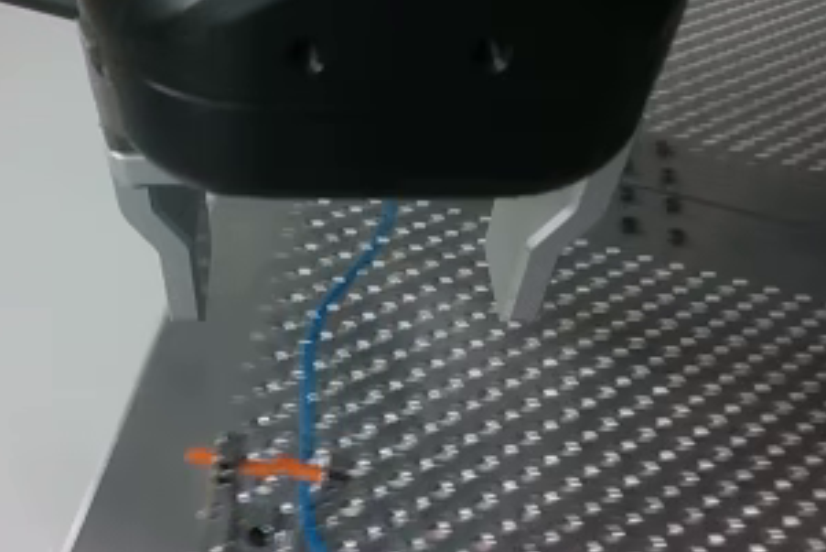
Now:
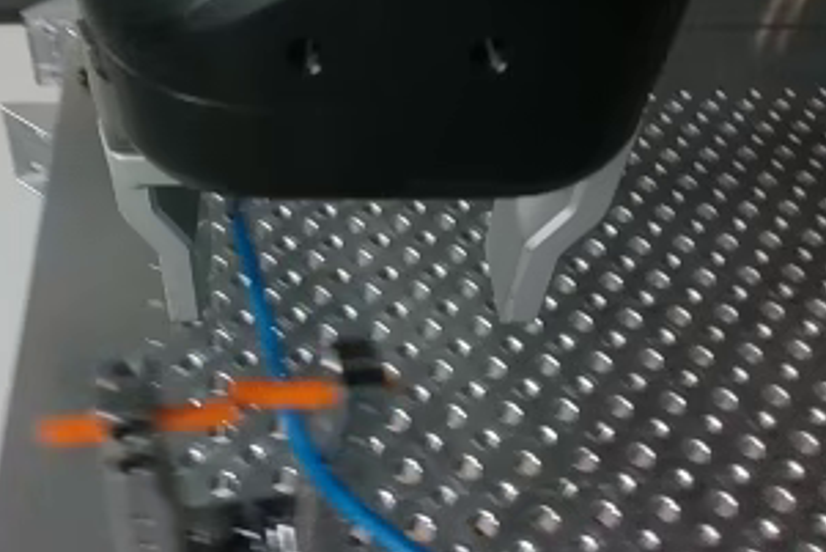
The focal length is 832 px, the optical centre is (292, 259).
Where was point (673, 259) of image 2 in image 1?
[668, 421]
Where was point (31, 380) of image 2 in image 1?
[160, 364]
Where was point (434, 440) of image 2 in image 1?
[426, 500]
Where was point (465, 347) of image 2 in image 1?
[474, 438]
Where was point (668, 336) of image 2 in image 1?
[636, 480]
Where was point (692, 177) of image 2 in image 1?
[715, 357]
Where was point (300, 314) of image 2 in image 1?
[361, 374]
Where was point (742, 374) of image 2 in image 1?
[682, 528]
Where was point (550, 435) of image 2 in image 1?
[513, 524]
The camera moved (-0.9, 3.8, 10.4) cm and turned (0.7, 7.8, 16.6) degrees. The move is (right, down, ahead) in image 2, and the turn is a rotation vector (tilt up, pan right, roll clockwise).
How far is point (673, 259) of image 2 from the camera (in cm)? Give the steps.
In image 1: (668, 421)
Lens distortion: small
Corrected for the turn = (668, 421) rotated by (-0.7, -7.8, -16.6) degrees = (570, 330)
Disparity in x = 570 − 673 = -103 px
Pixels from centre = 570 − 292 = 278 px
Depth = (focal length × move right − pixels from centre × move ahead) ÷ disparity = (832 × (-0.9) − 278 × 10.4) ÷ (-103) = (-748.8 − 2891.2) ÷ (-103) = -3640 ÷ (-103) = 35.3 cm
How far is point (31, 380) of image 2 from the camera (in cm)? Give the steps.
In image 1: (160, 364)
Lens distortion: small
Corrected for the turn = (160, 364) rotated by (-0.7, -7.8, -16.6) degrees = (81, 428)
Disparity in x = 81 − 31 = 50 px
Pixels from centre = 81 − 292 = -211 px
Depth = (focal length × move right − pixels from centre × move ahead) ÷ disparity = (832 × (-0.9) − (-211) × 10.4) ÷ 50 = (-748.8 − (-2194.4)) ÷ 50 = 1445.6 ÷ 50 = 28.9 cm
